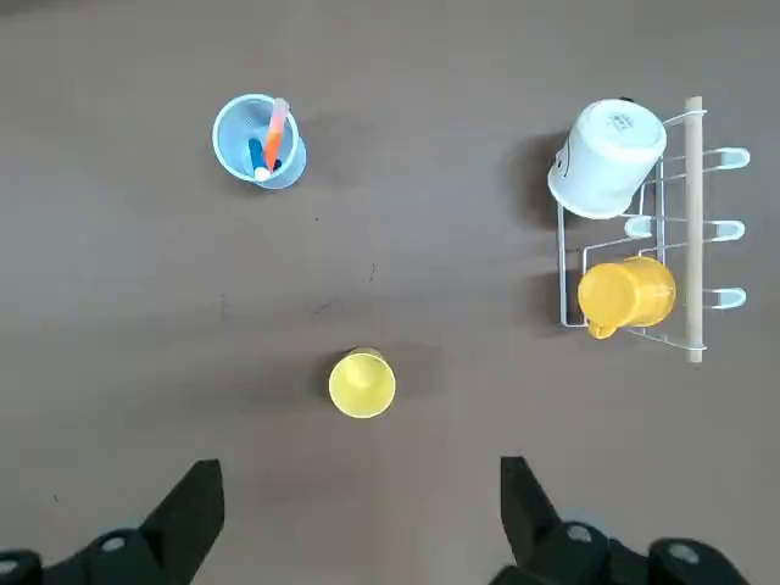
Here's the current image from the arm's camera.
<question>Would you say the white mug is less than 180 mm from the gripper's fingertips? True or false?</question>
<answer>false</answer>
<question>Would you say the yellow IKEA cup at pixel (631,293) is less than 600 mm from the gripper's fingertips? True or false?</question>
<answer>true</answer>
